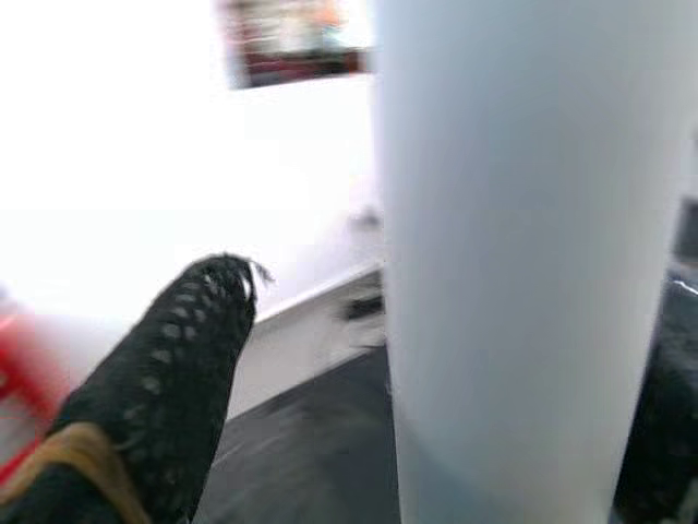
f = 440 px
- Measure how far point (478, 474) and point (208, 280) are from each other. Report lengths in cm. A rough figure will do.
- 5 centimeters
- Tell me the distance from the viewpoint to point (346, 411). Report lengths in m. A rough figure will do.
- 0.31 meters
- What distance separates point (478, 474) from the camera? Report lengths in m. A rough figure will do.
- 0.06 meters
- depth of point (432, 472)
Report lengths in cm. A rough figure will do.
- 7 centimeters
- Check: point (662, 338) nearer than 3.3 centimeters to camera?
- no
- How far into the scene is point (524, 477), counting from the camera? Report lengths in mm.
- 60 millimeters
